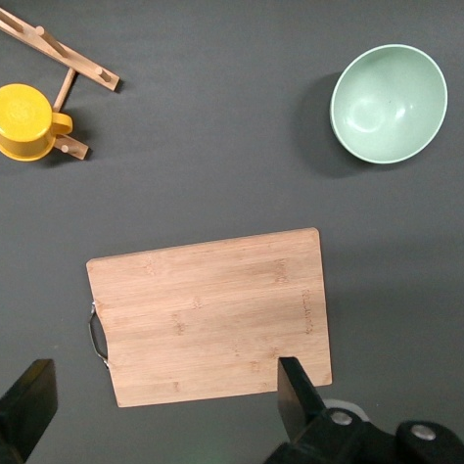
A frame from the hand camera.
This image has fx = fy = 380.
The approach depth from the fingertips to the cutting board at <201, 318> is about 38.0 cm.
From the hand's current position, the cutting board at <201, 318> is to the right.
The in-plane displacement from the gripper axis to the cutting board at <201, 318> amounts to 2.3 cm right and 8.6 cm down.
